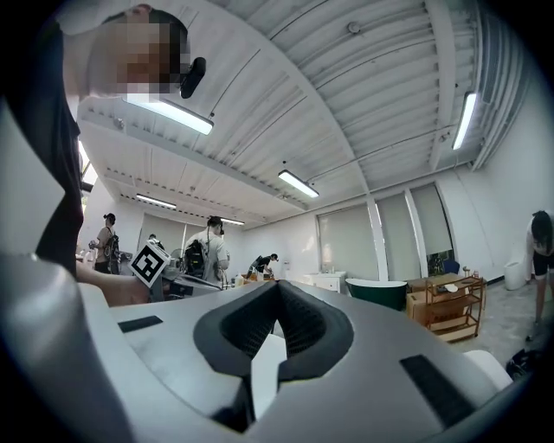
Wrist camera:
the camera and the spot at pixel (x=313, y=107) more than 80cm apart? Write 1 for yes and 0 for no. 1
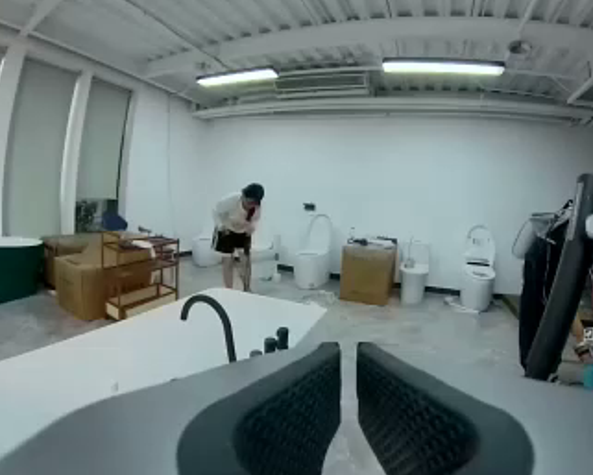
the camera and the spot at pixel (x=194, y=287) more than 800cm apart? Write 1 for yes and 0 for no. 0
